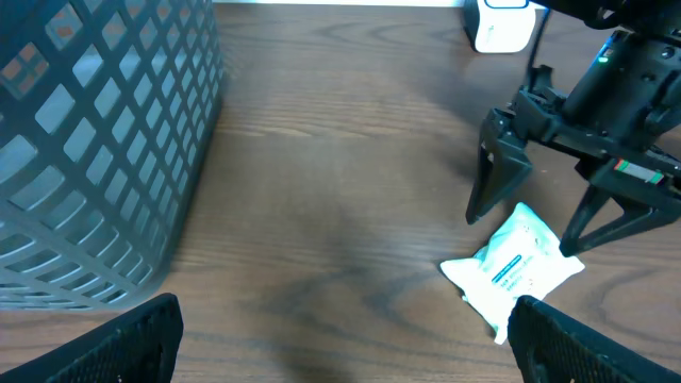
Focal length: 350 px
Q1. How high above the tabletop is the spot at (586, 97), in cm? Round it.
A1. Its height is 20 cm.

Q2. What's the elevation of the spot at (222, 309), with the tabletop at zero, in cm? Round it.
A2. Its height is 0 cm.

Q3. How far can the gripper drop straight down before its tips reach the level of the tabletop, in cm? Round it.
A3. The tips are 23 cm up.

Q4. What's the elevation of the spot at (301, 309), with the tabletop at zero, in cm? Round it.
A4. It's 0 cm up.

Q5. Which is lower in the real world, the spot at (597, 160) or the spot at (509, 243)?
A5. It's the spot at (509, 243).

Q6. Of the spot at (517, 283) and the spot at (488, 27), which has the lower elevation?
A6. It's the spot at (517, 283).

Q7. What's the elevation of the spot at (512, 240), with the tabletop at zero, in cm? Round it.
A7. It's 3 cm up.

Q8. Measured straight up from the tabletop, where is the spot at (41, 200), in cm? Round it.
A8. It's 18 cm up.

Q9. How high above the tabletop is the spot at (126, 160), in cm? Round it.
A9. It's 14 cm up.

